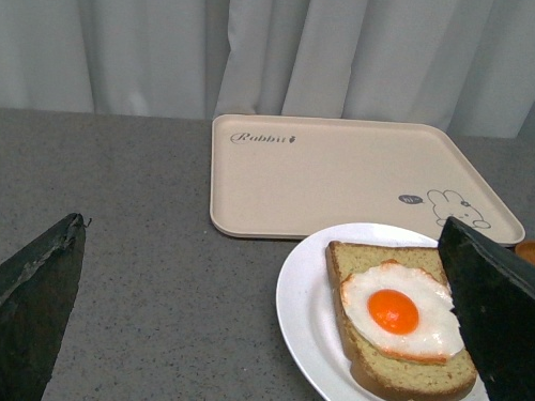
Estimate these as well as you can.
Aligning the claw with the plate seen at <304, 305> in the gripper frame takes 6.9 centimetres right and 24.6 centimetres down.
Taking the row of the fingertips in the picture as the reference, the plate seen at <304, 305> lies below it.
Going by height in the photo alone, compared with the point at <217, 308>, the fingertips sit higher.
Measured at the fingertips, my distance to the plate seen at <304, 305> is 31.7 centimetres.
